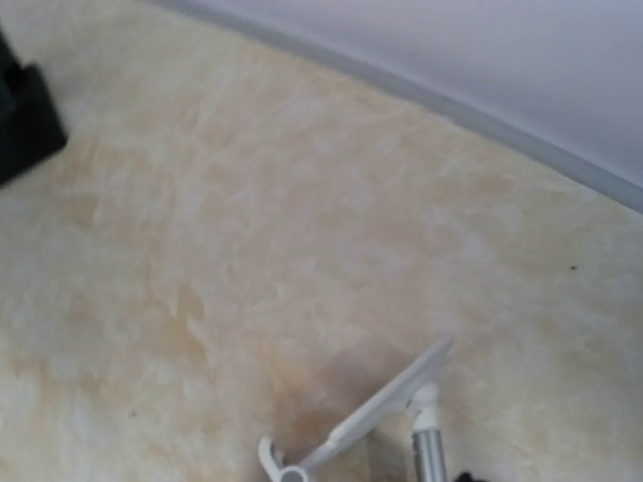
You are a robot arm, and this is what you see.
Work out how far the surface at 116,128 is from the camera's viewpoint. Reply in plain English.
The surface at 116,128 has a depth from the camera of 36.3 cm.
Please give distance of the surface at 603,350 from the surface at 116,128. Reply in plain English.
As the crow flies, the surface at 603,350 to the surface at 116,128 is 35.7 cm.
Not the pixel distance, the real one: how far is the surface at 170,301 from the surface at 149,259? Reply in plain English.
The surface at 170,301 and the surface at 149,259 are 3.3 cm apart.
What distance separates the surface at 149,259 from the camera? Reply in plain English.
From the look of it, the surface at 149,259 is 30.8 cm from the camera.
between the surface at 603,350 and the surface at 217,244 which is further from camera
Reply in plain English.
Out of the surface at 603,350 and the surface at 217,244, the one further from the camera is the surface at 217,244.
